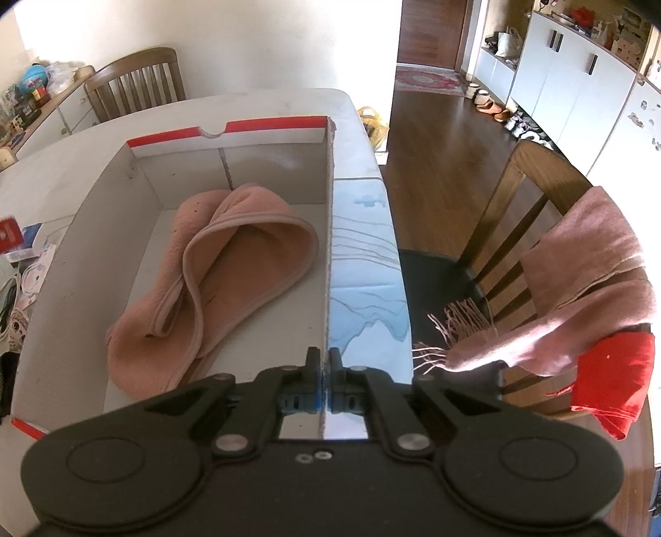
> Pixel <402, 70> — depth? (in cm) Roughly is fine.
Looks like 221 cm.
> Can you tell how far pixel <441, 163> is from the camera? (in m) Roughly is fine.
About 1.51 m.
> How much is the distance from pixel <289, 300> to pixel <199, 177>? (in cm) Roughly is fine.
16 cm
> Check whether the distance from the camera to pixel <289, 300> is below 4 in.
No
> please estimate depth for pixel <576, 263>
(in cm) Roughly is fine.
It's about 34 cm away.
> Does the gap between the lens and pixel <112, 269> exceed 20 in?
No
